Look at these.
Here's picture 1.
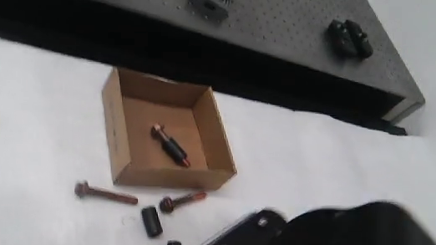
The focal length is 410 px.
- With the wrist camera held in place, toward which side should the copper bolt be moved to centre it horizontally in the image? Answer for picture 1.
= right
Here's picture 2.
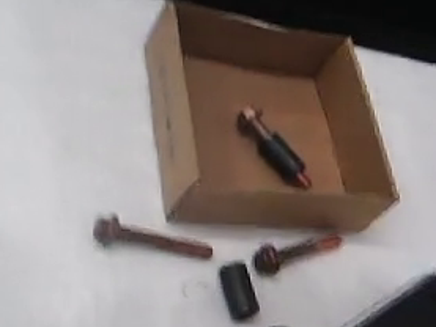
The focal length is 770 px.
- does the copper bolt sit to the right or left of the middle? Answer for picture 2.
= left
